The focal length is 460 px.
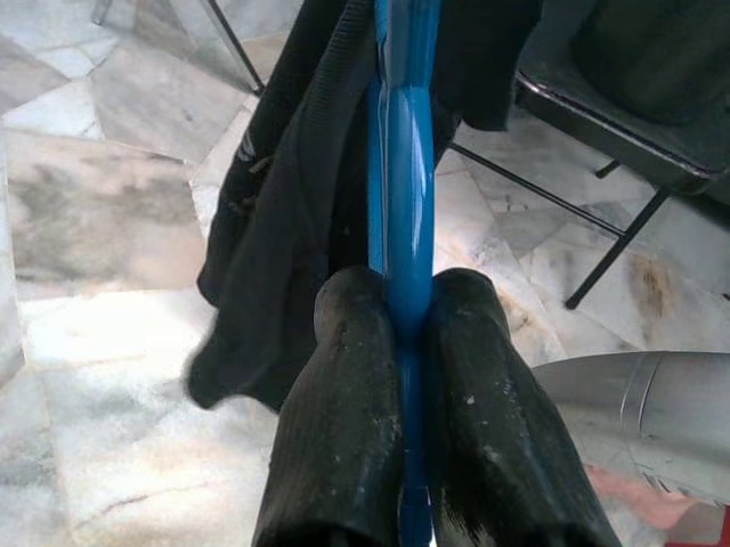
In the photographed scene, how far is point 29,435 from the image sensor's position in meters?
0.648

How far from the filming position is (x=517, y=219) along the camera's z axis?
1.036 m

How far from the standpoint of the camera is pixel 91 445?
2.189ft

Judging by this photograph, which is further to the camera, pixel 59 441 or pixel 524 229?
pixel 524 229

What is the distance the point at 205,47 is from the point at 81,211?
0.498 meters

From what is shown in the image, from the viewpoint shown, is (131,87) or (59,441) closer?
(59,441)

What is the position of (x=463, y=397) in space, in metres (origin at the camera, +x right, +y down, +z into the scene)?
(0.013, 0.017, 0.061)

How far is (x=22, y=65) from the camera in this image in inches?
36.05

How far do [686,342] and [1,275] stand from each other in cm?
134.1

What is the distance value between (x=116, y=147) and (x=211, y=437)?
586 millimetres

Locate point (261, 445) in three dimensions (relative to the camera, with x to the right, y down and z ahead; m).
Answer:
(-0.168, 0.276, 0.734)

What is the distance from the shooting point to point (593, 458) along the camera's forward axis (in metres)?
0.344

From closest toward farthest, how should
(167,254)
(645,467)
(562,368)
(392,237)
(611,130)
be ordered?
(392,237) → (645,467) → (562,368) → (611,130) → (167,254)

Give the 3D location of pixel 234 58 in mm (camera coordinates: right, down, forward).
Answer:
(-278, -460, 958)

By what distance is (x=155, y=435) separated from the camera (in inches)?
27.58

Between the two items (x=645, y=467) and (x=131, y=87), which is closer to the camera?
(x=645, y=467)

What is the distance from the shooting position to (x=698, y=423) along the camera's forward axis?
278mm

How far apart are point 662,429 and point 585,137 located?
0.502m

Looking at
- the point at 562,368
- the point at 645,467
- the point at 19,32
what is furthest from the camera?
the point at 19,32

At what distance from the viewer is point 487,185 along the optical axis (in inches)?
41.73

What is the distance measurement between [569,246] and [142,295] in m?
0.896

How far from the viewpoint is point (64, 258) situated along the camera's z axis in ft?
2.524

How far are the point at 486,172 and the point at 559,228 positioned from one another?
0.214 m
